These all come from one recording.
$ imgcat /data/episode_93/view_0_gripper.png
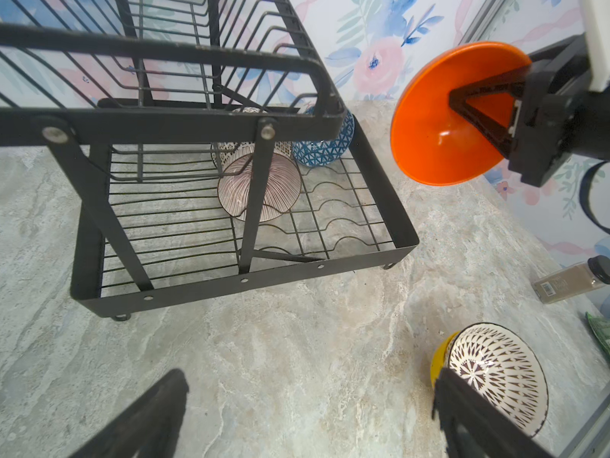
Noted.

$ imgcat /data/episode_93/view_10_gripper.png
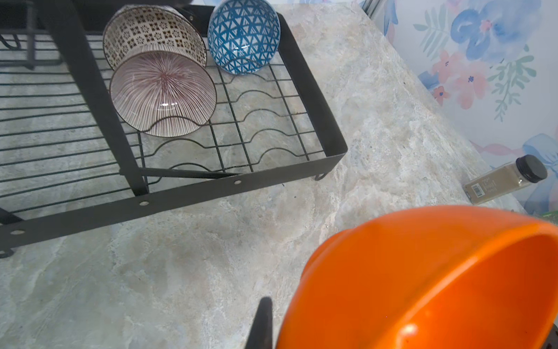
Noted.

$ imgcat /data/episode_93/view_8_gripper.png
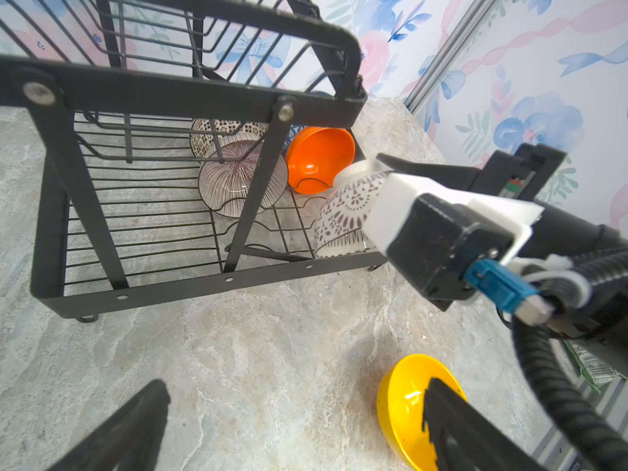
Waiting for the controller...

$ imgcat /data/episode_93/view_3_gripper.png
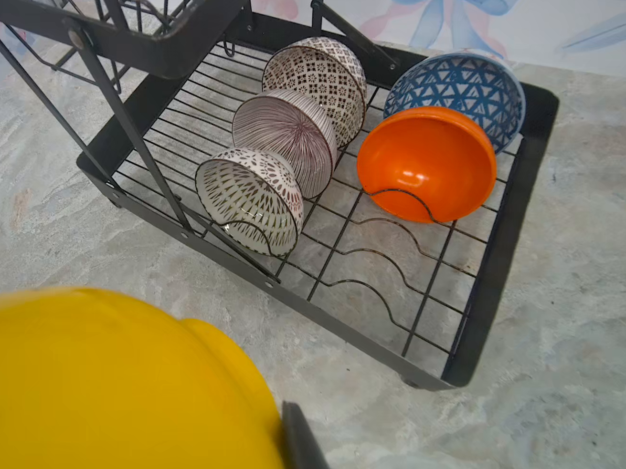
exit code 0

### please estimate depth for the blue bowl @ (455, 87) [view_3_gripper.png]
36.9 cm

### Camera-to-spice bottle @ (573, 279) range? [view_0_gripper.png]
41.9 cm

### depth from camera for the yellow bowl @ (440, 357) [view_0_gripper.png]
30.9 cm

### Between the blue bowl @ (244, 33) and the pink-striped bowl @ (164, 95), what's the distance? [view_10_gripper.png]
18.1 cm

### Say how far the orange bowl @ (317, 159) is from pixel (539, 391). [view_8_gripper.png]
38.3 cm

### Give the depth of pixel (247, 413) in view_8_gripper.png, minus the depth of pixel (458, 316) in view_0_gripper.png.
-13.6 cm

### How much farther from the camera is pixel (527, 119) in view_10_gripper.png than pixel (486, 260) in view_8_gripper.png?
37.3 cm

